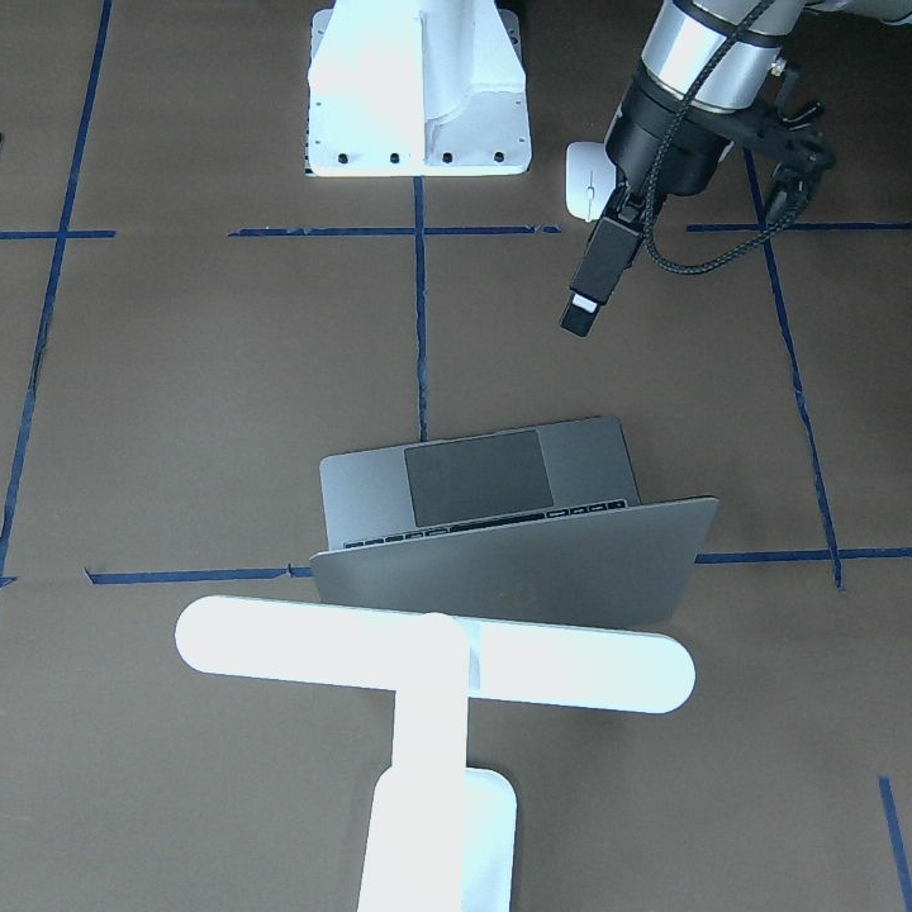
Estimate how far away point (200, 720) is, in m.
0.775
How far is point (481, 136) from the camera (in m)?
1.043
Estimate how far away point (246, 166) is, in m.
1.022
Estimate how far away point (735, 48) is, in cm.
49.2
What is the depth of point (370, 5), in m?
0.924
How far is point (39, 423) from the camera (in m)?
0.880
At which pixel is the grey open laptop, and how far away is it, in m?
(550, 530), 0.642 m
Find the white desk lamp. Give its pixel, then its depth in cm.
(441, 839), 41.6 cm
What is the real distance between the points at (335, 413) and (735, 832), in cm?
54.3
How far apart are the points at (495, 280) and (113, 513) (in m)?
0.466
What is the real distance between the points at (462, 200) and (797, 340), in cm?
41.0
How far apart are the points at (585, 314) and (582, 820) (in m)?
0.435
